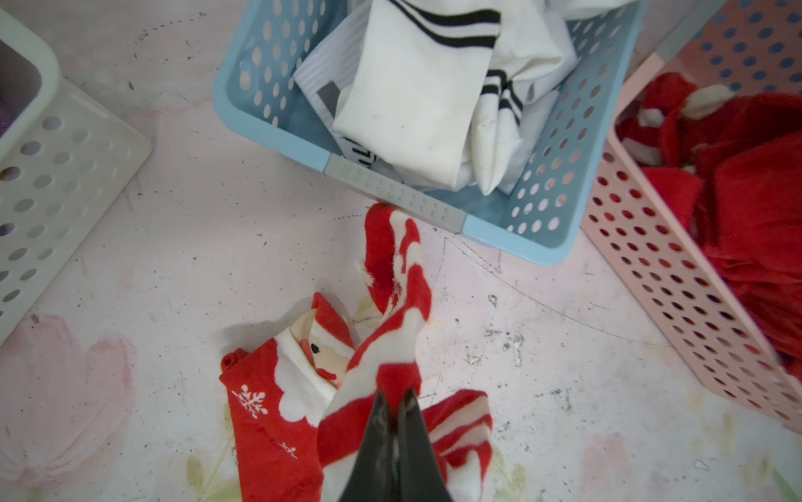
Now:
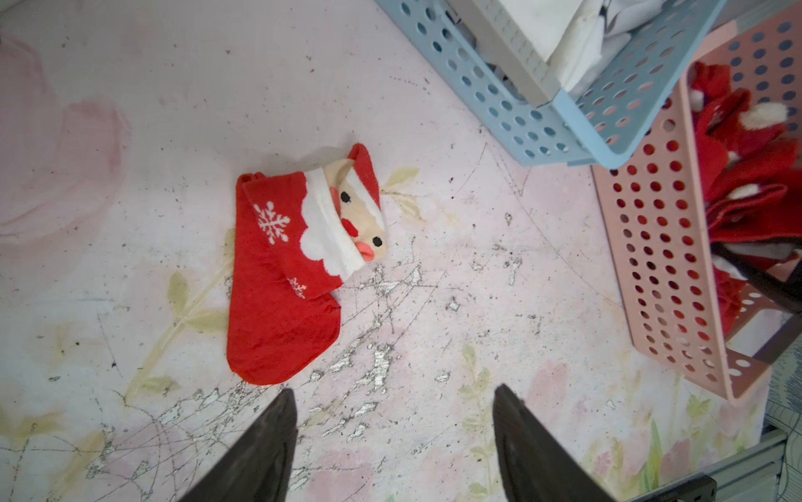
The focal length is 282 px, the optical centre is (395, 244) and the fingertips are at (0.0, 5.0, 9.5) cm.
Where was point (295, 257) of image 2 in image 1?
[278, 425]
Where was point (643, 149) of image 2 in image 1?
[609, 197]
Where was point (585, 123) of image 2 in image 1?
[506, 235]
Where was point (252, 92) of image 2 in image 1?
[220, 282]
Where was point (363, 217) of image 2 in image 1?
[336, 361]
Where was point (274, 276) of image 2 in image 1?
[270, 438]
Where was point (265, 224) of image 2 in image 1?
[245, 403]
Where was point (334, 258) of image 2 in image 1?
[317, 409]
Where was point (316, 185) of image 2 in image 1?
[287, 346]
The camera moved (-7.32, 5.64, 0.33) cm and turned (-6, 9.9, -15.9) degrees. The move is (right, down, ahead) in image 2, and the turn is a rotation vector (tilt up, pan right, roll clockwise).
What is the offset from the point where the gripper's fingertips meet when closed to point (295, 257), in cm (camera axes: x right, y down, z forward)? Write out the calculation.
In image 1: (278, 425)
Lens distortion: small
Corrected for the turn = (278, 425) rotated by (6, -9.9, 15.9) degrees = (180, 356)
Shift in x = 180 - 295 = -115 px
Pixels from centre = 180 - 395 = -215 px
Depth = (focal length * move right - pixels from centre * move ahead) / shift = (282 * (-7.32) - (-215) * 0.33) / (-115) = (-2064.24 - (-70.95)) / (-115) = -1993.29 / (-115) = 17.3 cm
Right of the camera = (x - centre x) * depth / focal length = (295 - 395) * 17.3 / 282 = -6.1 cm
Down from the camera = (y - centre y) * depth / focal length = (257 - 244) * 17.3 / 282 = 0.8 cm
Offset = (right, down, depth) - fingertips = (-6.1, 0.8, 17.3) - (0.0, 5.0, 9.5) = (-6.1, -4.2, 7.8) cm
Is that point where the fingertips would close? no
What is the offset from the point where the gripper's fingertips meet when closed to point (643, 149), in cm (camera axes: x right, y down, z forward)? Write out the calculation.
In image 1: (609, 197)
Lens distortion: small
Corrected for the turn = (609, 197) rotated by (6, -9.9, 15.9) degrees = (551, 222)
Shift in x = 551 - 643 = -92 px
Pixels from centre = 551 - 395 = 156 px
Depth = (focal length * move right - pixels from centre * move ahead) / shift = (282 * (-7.32) - 156 * 0.33) / (-92) = (-2064.24 - 51.48) / (-92) = -2115.72 / (-92) = 23.0 cm
Right of the camera ≈ 20.3 cm
Down from the camera ≈ -7.2 cm
Offset = (right, down, depth) - fingertips = (20.3, -7.2, 23.0) - (0.0, 5.0, 9.5) = (20.3, -12.2, 13.5) cm
Is that point where the fingertips would close? no
